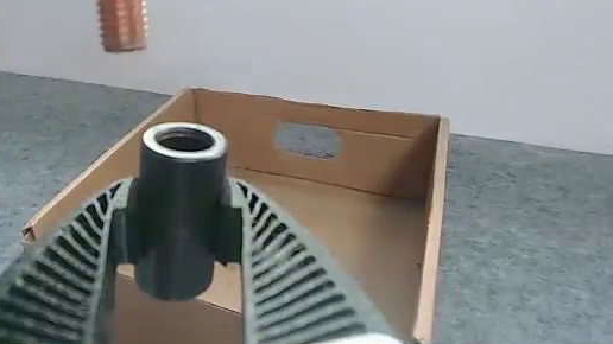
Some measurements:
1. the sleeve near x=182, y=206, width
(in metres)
That'd be about 0.021 metres.
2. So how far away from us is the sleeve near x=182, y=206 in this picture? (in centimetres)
The sleeve near x=182, y=206 sits about 11.2 centimetres away.
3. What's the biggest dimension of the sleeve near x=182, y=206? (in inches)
About 1.5 inches, I think.
